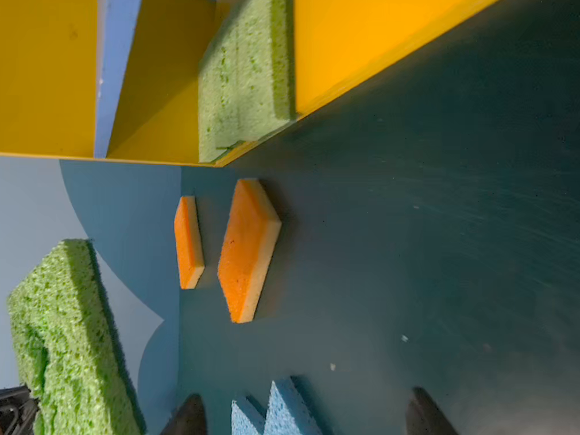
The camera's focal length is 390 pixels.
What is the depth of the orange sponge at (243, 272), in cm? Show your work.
Real span: about 12.6 cm
Edge pixels: (233, 320), (262, 187)
Span in pixels = sqrt((262 - 233)^2 + (320 - 187)^2) = 136 px
Distance = focal length * real span / span in pixels = 390 * 12.6 / 136 = 36.1 cm
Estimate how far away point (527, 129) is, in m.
0.149
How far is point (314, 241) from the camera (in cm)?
28.7
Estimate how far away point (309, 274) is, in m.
0.292
